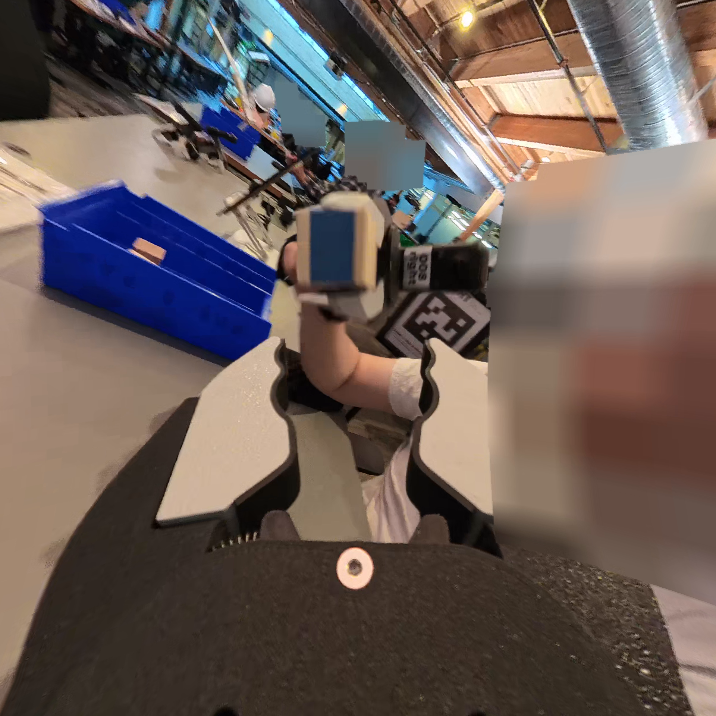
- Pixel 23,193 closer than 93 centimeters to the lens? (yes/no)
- Yes.
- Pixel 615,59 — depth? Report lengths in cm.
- Close to 200.6 centimeters.
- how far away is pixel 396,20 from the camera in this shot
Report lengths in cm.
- I'd estimate 426.3 centimeters.
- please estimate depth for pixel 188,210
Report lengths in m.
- It's about 0.895 meters away.
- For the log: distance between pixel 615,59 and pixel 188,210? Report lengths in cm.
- They're about 292.9 centimeters apart.
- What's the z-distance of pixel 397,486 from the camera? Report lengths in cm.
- Somewhere near 45.7 centimeters.
